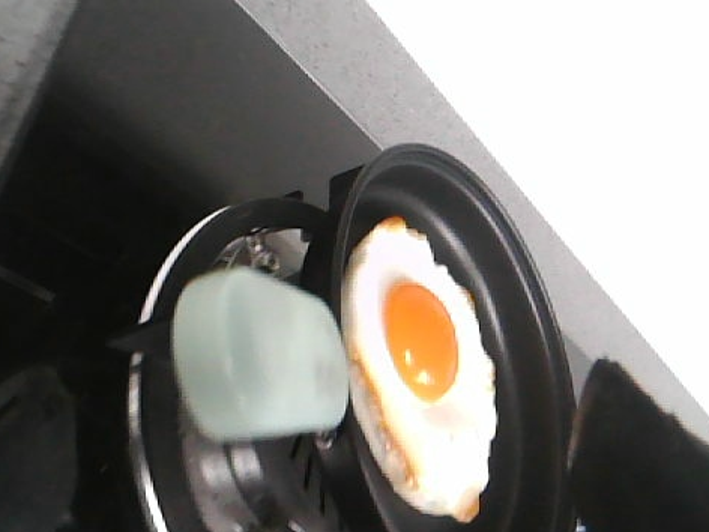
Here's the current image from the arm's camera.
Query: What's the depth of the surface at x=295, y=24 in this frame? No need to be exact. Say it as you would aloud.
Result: Forty centimetres
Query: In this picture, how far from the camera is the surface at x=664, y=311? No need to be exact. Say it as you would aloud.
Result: Seventy-five centimetres
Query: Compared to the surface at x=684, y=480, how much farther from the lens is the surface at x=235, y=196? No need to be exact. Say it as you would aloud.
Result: Twenty-four centimetres
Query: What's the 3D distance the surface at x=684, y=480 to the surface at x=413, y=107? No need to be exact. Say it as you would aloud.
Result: Forty-three centimetres
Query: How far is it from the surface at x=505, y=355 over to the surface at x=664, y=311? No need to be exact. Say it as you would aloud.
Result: Forty-eight centimetres
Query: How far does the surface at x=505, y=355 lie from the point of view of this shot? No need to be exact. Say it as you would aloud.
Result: Thirty-three centimetres
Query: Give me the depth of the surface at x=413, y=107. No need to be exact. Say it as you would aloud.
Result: Forty-nine centimetres
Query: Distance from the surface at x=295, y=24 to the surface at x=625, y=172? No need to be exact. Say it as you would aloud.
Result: Thirty centimetres
